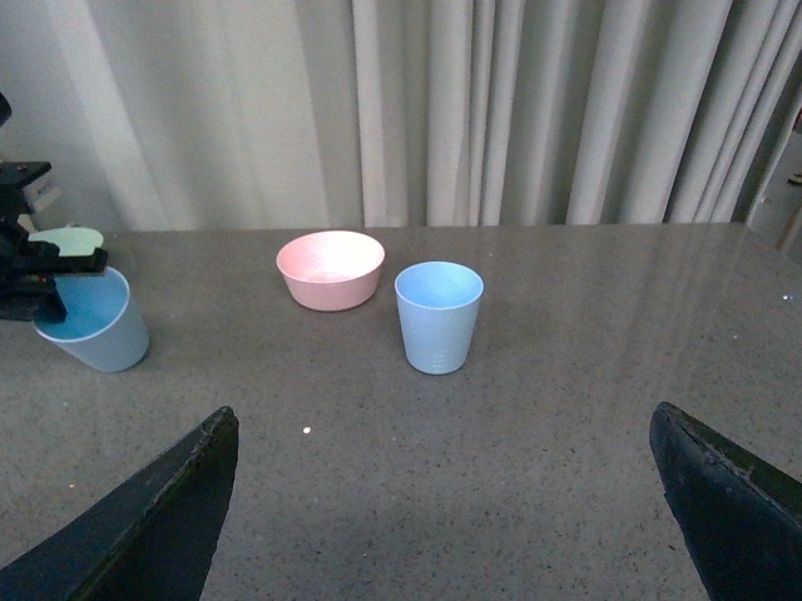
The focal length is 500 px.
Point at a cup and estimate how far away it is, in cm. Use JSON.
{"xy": [439, 293], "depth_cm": 47.3}
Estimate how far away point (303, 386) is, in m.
0.45
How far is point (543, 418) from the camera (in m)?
0.41
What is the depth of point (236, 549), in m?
0.32
